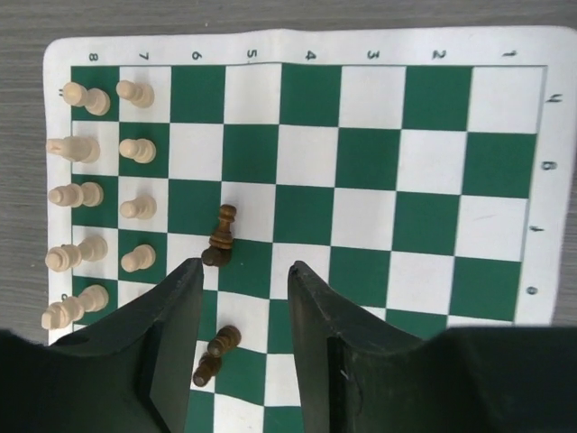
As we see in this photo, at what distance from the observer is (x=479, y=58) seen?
236mm

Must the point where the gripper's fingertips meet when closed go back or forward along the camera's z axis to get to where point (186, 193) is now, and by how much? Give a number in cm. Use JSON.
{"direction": "forward", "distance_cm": 11.0}

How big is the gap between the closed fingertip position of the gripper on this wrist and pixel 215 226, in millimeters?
115

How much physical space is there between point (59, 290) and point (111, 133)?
0.123 meters

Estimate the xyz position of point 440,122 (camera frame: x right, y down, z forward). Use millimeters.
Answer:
(89, -56, 241)

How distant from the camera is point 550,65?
23.3 cm

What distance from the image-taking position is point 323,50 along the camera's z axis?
0.796 ft

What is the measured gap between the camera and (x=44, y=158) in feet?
0.873

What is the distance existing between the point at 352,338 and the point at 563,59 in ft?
0.785

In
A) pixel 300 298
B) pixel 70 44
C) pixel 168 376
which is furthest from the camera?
pixel 70 44

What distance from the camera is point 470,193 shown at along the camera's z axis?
0.797ft

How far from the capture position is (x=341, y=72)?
24.3 cm

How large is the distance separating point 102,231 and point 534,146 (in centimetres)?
27.9

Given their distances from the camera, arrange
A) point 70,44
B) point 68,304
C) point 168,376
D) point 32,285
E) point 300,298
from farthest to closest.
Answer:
point 32,285, point 70,44, point 68,304, point 300,298, point 168,376

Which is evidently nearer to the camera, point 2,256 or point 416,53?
point 416,53

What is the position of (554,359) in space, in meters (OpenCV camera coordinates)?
(0.022, 0.012, 0.035)

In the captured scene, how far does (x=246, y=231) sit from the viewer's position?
10.09 inches

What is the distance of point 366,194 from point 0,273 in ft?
0.909

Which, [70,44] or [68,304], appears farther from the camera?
[70,44]

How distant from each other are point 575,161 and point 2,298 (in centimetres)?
39.8

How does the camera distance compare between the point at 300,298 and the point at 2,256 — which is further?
the point at 2,256

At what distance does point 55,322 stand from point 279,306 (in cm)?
14.0

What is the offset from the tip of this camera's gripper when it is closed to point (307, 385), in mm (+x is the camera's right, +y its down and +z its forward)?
(23, 23, -49)

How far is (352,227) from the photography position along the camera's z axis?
25.0cm

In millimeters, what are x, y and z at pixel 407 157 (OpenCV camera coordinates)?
(71, -36, 244)

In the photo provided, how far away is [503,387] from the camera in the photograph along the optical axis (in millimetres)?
33

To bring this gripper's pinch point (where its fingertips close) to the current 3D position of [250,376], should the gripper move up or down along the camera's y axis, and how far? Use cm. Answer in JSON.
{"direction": "down", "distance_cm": 9.0}
